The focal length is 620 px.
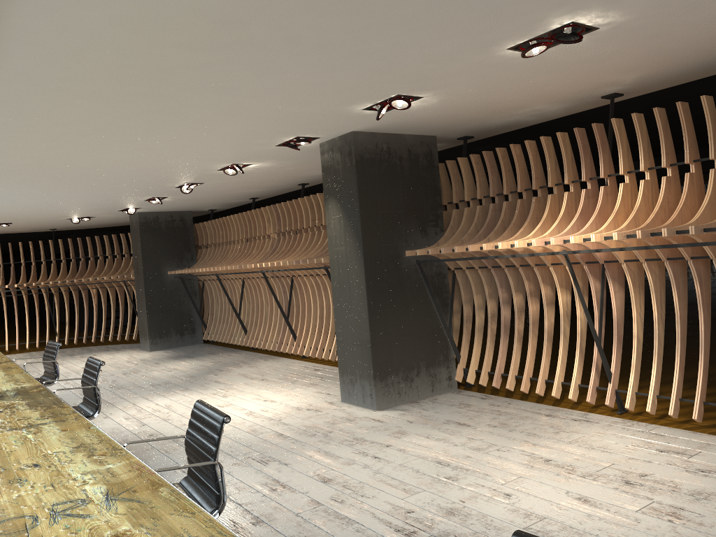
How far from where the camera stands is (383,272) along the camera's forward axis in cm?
626

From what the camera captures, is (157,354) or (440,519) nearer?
(440,519)

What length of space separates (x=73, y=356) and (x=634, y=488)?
38.1 feet

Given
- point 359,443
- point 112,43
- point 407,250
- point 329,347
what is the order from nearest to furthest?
point 112,43 < point 359,443 < point 407,250 < point 329,347

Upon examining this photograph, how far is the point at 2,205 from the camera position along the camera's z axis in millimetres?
9571

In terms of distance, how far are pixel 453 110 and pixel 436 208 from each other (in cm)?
139

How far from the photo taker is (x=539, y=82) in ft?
15.9

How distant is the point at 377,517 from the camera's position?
3.64m

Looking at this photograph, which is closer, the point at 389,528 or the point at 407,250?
the point at 389,528

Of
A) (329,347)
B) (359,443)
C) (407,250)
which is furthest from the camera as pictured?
(329,347)

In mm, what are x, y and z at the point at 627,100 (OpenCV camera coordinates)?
(2771, -1619, 6374)

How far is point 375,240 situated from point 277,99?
6.54 feet

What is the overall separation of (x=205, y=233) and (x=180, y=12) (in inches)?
403

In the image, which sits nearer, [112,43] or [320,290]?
[112,43]

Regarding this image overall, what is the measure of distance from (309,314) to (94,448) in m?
6.85

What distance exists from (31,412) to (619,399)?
4544 mm

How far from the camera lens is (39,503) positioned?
2228 mm

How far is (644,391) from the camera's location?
6070 millimetres

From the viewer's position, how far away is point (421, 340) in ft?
21.4

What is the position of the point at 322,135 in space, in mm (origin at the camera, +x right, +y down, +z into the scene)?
(-354, -1227, 6210)

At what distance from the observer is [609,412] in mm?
5431

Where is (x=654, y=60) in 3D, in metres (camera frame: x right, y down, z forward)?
(2.15, -1.44, 4.51)

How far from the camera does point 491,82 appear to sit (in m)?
4.73
